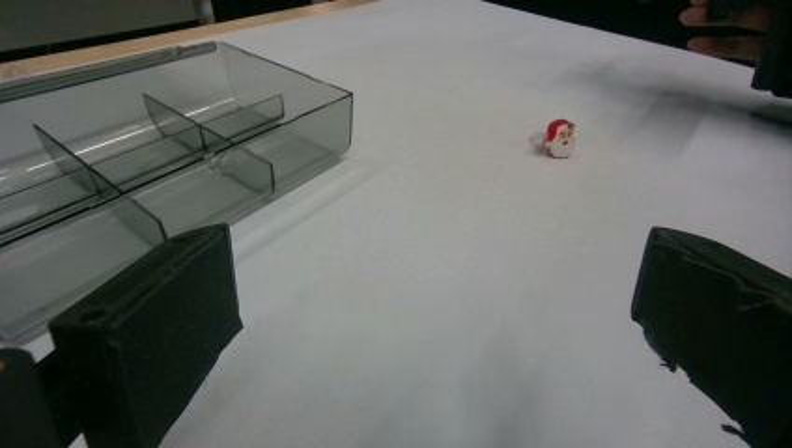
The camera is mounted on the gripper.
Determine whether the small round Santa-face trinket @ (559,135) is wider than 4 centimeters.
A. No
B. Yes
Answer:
A. No
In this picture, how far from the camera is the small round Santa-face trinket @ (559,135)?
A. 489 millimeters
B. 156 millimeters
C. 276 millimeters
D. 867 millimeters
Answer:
C. 276 millimeters
